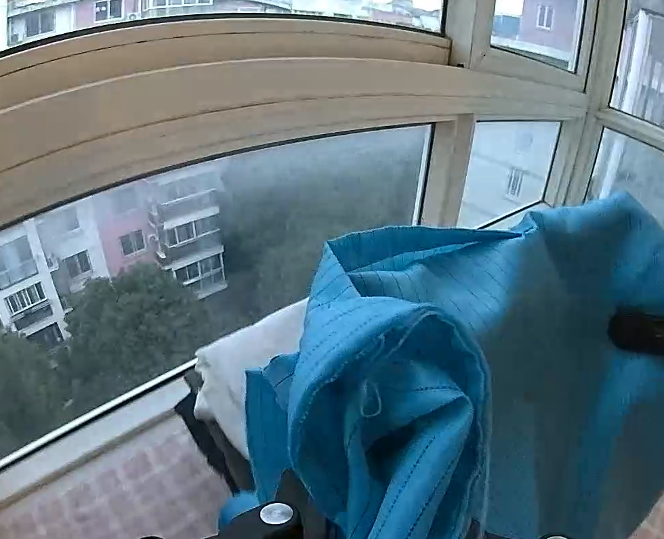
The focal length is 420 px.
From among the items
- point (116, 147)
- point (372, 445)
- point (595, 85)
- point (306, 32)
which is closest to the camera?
point (372, 445)

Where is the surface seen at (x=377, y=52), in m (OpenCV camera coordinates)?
(0.063, -0.324, 0.557)

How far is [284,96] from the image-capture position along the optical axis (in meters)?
0.43

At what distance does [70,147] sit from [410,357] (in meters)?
0.34

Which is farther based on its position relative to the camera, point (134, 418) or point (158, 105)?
point (134, 418)

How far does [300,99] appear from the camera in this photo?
1.481ft

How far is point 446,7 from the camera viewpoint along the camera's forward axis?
24.24 inches

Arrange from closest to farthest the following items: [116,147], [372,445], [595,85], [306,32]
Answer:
[372,445] → [116,147] → [306,32] → [595,85]

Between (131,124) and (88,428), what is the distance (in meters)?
0.39

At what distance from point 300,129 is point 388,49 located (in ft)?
0.75

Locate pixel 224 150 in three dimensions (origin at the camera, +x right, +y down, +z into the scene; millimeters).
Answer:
(-110, -123, 405)

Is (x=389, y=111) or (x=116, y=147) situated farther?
(x=389, y=111)

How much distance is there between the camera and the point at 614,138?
112.9cm

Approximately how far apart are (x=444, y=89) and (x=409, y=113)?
0.310 ft

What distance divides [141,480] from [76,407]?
152 mm

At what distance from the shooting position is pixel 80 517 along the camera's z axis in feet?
1.18

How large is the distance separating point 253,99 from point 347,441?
1.330ft

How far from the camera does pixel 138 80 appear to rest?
319 mm

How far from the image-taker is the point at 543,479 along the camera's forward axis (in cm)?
13.6

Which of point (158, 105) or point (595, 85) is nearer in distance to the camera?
point (158, 105)

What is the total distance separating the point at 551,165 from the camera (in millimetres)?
1243

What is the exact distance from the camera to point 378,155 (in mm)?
683

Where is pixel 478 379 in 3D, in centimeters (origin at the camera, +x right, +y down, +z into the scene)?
(3.0, 2.2, 7.9)
